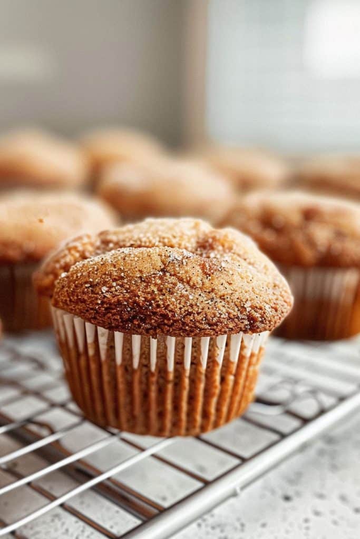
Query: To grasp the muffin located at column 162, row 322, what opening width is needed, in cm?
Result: approximately 6.8 centimetres
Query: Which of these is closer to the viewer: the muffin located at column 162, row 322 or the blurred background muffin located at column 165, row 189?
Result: the muffin
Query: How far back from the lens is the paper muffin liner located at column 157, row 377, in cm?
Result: approximately 28.4 centimetres
